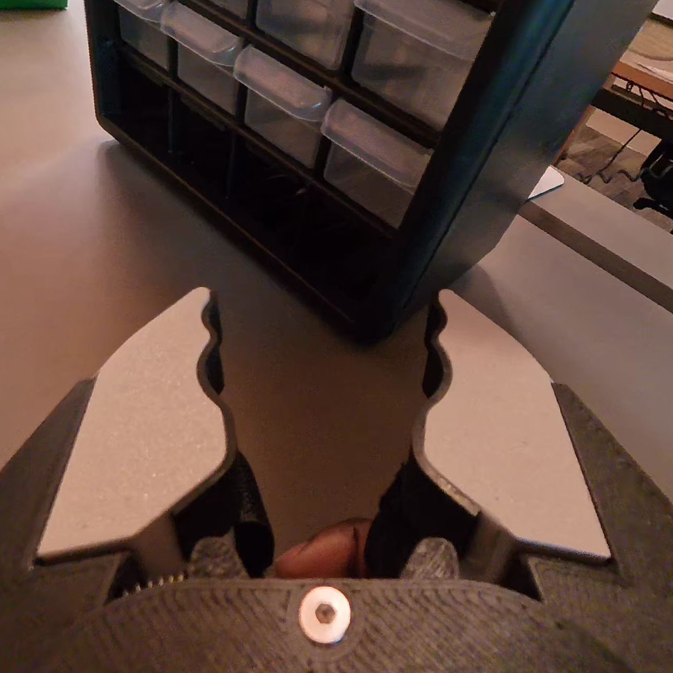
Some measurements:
3D distance between the black cabinet at [505, 74] and the surface at [508, 263] - 23 centimeters.
range the surface at [392, 525] to the surface at [657, 532] - 12 centimeters.
range the surface at [450, 496] to the surface at [185, 149] - 28 centimeters.
